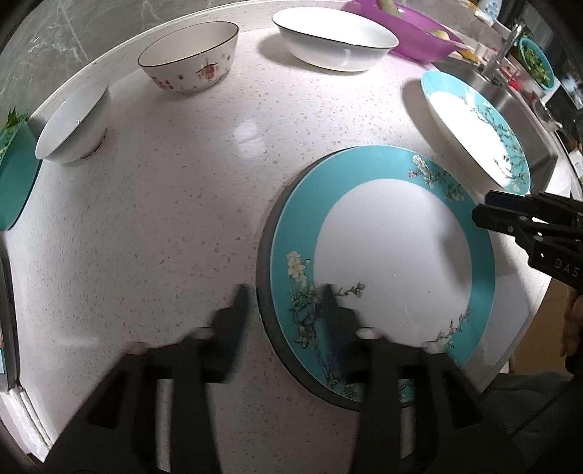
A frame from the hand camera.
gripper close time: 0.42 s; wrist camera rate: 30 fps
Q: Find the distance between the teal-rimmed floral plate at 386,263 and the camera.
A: about 137 millimetres
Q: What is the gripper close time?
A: 0.42 s
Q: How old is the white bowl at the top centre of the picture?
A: The photo can't show that.
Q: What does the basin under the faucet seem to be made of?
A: It seems to be made of metal, probably stainless steel.
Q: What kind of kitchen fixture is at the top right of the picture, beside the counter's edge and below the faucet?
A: Sink
